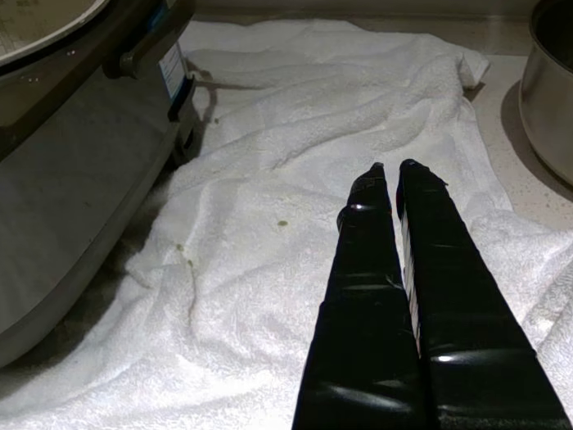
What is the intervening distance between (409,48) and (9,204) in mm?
428

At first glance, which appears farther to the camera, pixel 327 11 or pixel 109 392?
pixel 327 11

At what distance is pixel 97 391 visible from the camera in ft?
1.128

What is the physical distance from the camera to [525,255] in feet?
1.101

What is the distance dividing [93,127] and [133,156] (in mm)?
48

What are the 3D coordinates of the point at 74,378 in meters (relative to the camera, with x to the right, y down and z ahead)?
(-0.133, 0.104, 0.356)

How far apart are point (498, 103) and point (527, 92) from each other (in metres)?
0.086

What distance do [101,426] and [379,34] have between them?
1.556 ft

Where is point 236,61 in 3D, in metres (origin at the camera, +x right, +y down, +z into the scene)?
(-0.055, -0.173, 0.606)

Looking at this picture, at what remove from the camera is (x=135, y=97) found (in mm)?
386

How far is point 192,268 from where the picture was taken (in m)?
0.403

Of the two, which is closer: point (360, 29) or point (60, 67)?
point (60, 67)

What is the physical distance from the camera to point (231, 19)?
0.673 meters

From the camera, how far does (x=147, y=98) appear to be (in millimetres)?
403

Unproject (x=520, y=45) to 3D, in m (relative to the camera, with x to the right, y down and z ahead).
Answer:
(0.274, -0.199, 0.582)

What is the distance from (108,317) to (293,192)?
0.169m

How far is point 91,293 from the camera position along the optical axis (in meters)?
0.407

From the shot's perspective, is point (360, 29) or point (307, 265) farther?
point (360, 29)

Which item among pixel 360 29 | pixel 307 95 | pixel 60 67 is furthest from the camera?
pixel 360 29

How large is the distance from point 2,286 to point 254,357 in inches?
5.84

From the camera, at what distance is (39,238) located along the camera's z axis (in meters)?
0.314

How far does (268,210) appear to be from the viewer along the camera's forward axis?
0.438 metres

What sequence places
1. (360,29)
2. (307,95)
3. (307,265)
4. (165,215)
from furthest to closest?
(360,29)
(307,95)
(165,215)
(307,265)
